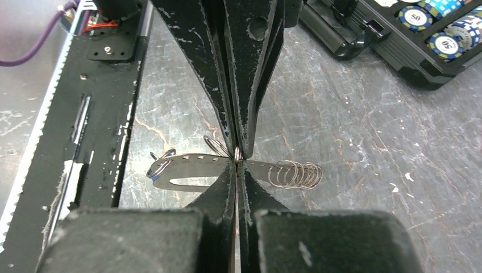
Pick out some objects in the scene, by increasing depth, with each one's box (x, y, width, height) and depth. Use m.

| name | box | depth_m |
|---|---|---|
| blue poker chip | [444, 20, 38, 31] | 0.295 |
| blue poker chip | [427, 32, 36, 29] | 0.302 |
| blue poker chip | [398, 6, 35, 26] | 0.313 |
| black plastic case | [300, 0, 182, 90] | 0.317 |

